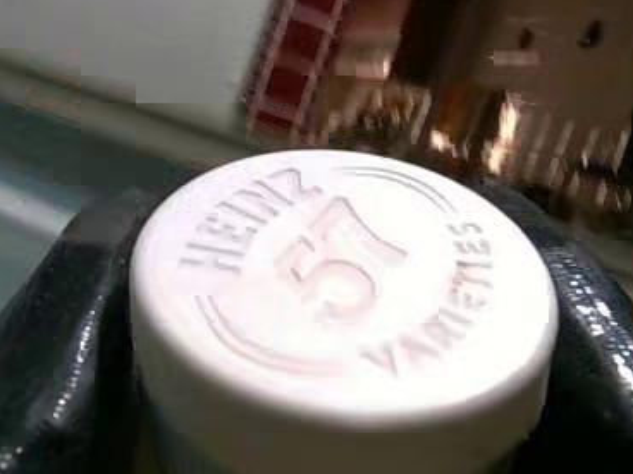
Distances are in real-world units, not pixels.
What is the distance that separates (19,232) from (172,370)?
0.171 m

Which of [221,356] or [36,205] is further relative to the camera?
[36,205]

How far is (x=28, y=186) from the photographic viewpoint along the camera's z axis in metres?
0.208

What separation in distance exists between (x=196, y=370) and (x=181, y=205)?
19mm

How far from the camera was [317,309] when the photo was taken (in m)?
0.061

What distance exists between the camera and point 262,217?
0.068 metres

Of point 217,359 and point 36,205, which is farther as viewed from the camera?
point 36,205

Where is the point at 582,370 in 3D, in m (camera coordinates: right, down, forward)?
(0.023, 0.012, 0.065)

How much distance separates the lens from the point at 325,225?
0.069 m

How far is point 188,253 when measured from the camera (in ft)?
0.210

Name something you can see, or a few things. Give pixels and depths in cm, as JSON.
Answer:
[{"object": "jar", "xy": [341, 325], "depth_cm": 6.0}]

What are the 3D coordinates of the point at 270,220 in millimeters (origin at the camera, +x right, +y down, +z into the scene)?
(-5, -2, 68)

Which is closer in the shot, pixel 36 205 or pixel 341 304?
pixel 341 304

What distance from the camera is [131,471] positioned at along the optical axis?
6.8 centimetres

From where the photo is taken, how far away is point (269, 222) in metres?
0.068

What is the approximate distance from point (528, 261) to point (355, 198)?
1.8cm

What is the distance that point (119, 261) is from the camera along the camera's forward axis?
0.068m

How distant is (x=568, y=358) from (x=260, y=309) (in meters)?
0.028
